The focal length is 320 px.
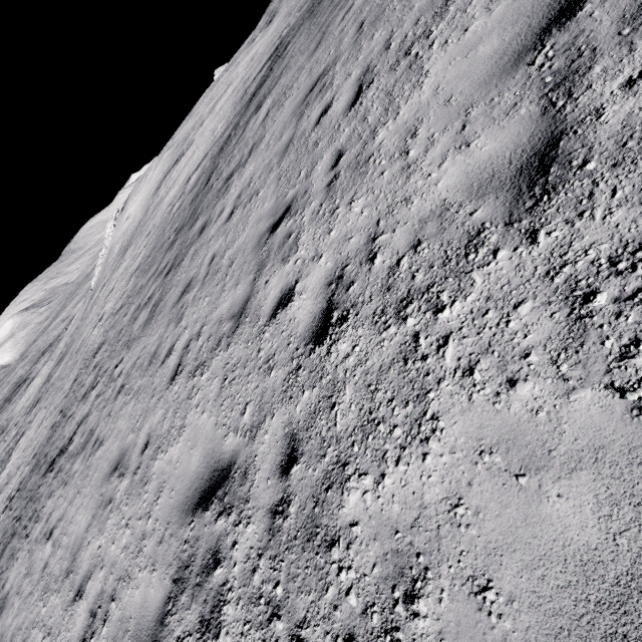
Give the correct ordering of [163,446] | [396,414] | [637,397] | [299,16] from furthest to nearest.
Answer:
[299,16]
[163,446]
[396,414]
[637,397]

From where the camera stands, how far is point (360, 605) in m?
2.03

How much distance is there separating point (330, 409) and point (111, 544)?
496 centimetres

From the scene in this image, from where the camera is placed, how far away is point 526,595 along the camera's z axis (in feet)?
4.97

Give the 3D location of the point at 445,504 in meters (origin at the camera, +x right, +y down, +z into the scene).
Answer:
(0.75, 1.09, 1.92)

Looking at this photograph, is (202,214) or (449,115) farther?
(202,214)

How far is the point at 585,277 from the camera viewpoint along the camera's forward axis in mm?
1863

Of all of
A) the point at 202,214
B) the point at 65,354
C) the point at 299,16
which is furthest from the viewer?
the point at 65,354

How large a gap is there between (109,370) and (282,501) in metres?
11.1

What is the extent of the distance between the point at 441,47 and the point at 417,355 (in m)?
3.97

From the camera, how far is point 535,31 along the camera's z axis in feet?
9.56

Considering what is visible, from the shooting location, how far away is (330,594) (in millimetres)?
2203

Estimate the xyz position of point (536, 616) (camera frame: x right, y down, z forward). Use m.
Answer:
(0.98, 1.35, 1.46)

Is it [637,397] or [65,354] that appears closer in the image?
[637,397]

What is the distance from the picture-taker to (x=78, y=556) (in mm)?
5996

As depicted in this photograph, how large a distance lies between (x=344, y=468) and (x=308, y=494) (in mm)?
437

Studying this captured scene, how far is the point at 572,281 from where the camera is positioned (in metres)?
1.90

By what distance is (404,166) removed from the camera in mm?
3535

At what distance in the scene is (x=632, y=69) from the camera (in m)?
2.14

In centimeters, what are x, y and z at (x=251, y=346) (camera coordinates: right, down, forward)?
(-97, 35, 445)

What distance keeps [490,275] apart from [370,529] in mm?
1953

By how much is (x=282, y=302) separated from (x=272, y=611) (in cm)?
309

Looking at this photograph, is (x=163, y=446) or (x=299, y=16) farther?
(x=299, y=16)
